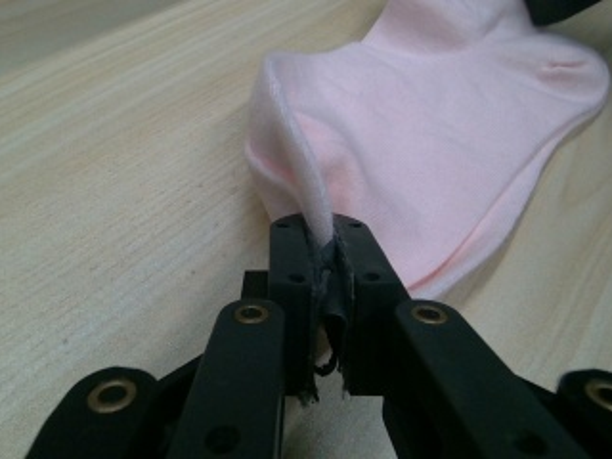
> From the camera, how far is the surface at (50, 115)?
5.0 in
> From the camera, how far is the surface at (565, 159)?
6.5 in
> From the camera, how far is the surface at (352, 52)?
6.3 in
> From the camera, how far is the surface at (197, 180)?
4.9 in
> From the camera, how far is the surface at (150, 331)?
3.9 in
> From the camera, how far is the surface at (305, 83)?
5.4 in
